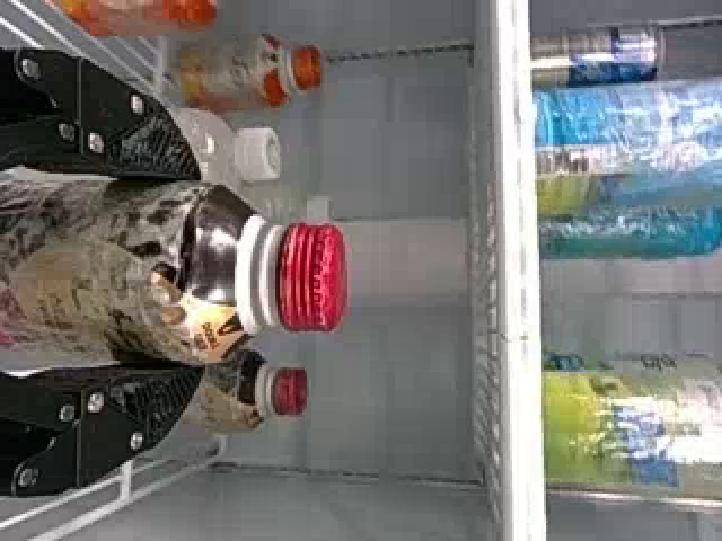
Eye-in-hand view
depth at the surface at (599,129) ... 9 inches
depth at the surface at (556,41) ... 16 inches
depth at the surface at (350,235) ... 22 inches
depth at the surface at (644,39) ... 15 inches
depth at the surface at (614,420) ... 9 inches
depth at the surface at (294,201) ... 16 inches
